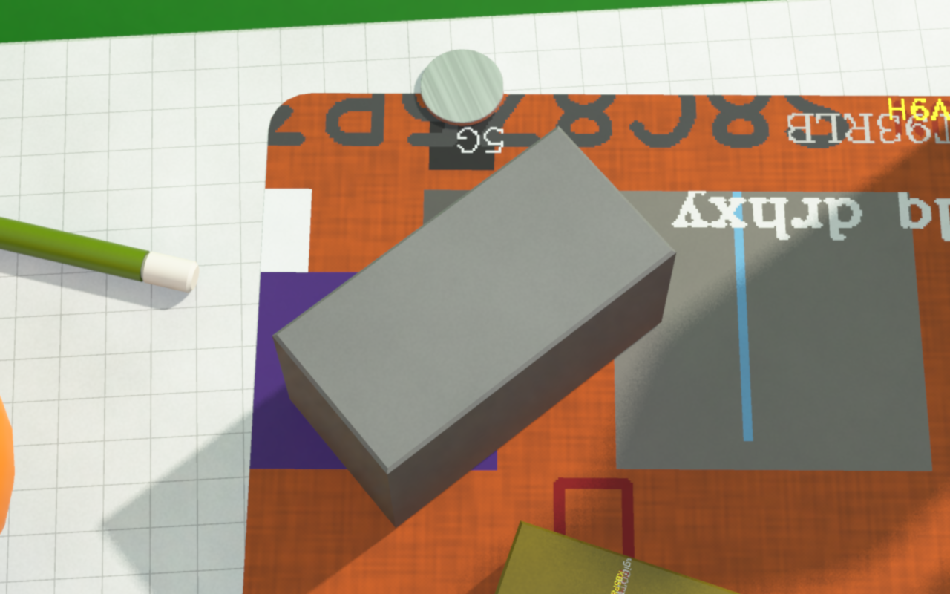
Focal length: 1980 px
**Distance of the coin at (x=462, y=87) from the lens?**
The coin at (x=462, y=87) sits about 54.1cm away.

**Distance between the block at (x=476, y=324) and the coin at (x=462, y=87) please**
It's about 9.8cm.

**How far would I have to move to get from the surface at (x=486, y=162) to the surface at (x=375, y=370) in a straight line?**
Roughly 9.4cm in a straight line.

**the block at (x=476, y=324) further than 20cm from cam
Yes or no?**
Yes

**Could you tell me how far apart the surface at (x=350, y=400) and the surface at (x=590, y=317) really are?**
Looks like 6.0cm.

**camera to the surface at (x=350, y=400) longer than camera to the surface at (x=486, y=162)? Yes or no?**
No

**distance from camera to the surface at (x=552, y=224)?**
The camera is 47.7cm from the surface at (x=552, y=224).

